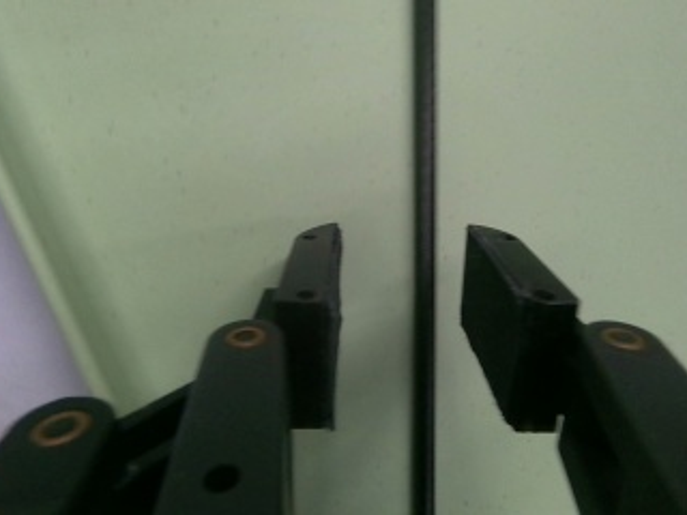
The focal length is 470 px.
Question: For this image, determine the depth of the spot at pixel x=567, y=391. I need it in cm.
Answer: 6.9 cm.

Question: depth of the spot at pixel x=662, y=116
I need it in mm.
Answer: 158 mm.

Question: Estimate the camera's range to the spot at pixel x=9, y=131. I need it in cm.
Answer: 8.7 cm.

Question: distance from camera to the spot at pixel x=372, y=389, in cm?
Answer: 11.0 cm.

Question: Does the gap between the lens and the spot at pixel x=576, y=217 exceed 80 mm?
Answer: Yes.

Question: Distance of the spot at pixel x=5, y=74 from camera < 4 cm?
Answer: No.

